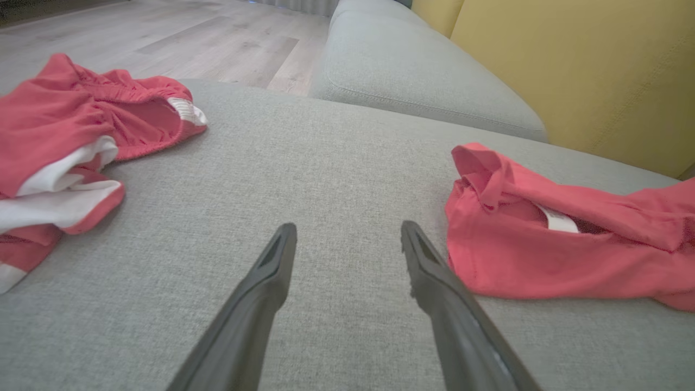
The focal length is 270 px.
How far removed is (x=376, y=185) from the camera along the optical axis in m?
0.23

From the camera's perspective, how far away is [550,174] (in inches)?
12.07

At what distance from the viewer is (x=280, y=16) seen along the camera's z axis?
2606 mm

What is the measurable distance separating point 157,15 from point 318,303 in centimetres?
263.6

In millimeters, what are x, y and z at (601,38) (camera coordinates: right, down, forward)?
(553, -368, 543)

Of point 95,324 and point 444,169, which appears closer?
point 95,324

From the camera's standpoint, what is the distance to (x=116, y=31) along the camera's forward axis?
4.846ft

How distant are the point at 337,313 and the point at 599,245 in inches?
7.16

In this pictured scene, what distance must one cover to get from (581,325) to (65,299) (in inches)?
12.08

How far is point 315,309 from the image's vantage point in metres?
0.15

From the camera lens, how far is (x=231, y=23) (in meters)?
2.04

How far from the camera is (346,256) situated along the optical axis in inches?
6.93

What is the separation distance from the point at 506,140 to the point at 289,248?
1.277 feet

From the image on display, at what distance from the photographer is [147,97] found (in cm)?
22.0

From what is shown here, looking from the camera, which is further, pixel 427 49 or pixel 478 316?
pixel 427 49

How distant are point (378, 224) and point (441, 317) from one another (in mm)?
128

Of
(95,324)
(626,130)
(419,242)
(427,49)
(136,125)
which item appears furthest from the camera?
(427,49)

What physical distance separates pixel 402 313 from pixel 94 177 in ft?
0.73

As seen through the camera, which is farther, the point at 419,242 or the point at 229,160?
the point at 229,160

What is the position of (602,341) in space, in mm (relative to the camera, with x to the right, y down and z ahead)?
(166, 88, 163)

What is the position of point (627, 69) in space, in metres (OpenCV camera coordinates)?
(0.549, -0.271, 0.486)

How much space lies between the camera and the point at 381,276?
6.70 inches

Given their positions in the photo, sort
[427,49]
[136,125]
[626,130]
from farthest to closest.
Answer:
[427,49] > [626,130] > [136,125]
